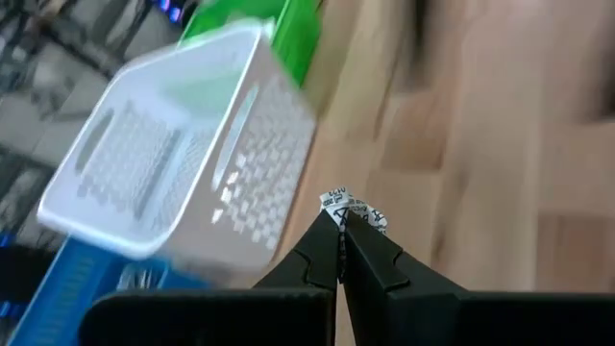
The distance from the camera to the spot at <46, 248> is 7.7 feet.
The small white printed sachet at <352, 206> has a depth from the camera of 0.3 feet.
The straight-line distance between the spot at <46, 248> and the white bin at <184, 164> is 9.3 feet.
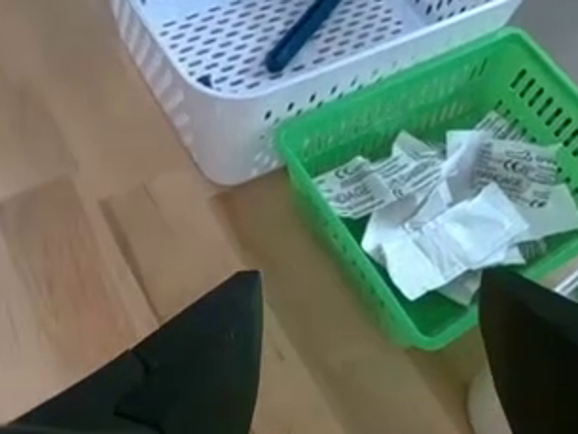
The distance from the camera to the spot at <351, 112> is 0.9 feet.
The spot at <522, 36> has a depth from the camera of 1.0 feet.
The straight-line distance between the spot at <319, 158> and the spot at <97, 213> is 0.4 feet.
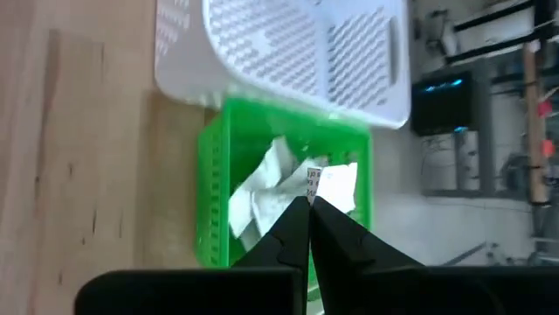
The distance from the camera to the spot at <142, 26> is 0.6 feet.
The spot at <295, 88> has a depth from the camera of 0.9 feet.
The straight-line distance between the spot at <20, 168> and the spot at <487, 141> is 9.8 feet.
